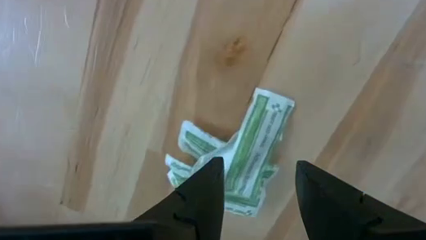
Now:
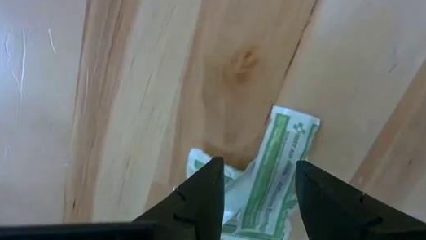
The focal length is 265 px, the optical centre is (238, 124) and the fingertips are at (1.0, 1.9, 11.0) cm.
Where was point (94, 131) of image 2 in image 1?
[99, 102]
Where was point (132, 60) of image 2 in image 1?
[137, 39]
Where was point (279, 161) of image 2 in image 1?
[257, 135]
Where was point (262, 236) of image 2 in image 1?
[240, 200]
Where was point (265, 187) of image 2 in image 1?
[244, 156]
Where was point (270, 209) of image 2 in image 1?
[247, 176]
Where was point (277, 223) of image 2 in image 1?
[253, 189]
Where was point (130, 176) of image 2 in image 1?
[128, 144]
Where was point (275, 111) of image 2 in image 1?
[257, 92]
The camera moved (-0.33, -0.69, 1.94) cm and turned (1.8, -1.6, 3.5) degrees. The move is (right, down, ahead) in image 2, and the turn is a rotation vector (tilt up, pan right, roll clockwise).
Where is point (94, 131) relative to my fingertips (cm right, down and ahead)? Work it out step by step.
Match in image 1: (99, 102)
Lens distortion: small
With the camera's turn undone = (99, 102) rotated by (-1.8, 1.6, -3.5) degrees = (108, 119)
Parallax in x = 108 - 94 = 14 px
Pixels from centre = 108 - 238 = -130 px
Depth = (focal length * move right - pixels from centre * move ahead) / parallax = (265 * (-0.33) - (-130) * 1.94) / 14 = (-87.45 - (-252.2)) / 14 = 164.75 / 14 = 11.8 cm
Right of the camera = (x - centre x) * depth / focal length = (94 - 238) * 11.8 / 265 = -6.4 cm
Down from the camera = (y - centre y) * depth / focal length = (131 - 124) * 11.8 / 265 = 0.3 cm
From the fingertips = (right, down, depth) - fingertips = (-6.4, 0.3, 11.8) - (1.0, 1.9, 11.0) = (-7.4, -1.6, 0.8) cm
Between the fingers? no
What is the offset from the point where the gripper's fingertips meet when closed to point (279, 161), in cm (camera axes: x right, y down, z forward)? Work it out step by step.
Match in image 1: (257, 135)
Lens distortion: small
With the camera's turn undone = (257, 135) rotated by (-1.8, 1.6, -3.5) degrees = (265, 142)
Parallax in y = 142 - 161 = -19 px
Pixels from centre = 142 - 124 = 18 px
Depth = (focal length * move down - pixels from centre * move ahead) / parallax = (265 * (-0.69) - 18 * 1.94) / (-19) = (-182.85 - 34.92) / (-19) = -217.77 / (-19) = 11.5 cm
Right of the camera = (x - centre x) * depth / focal length = (279 - 238) * 11.5 / 265 = 1.8 cm
Down from the camera = (y - centre y) * depth / focal length = (161 - 124) * 11.5 / 265 = 1.6 cm
From the fingertips = (right, down, depth) - fingertips = (1.8, 1.6, 11.5) - (1.0, 1.9, 11.0) = (0.8, -0.3, 0.5) cm
Between the fingers? maybe
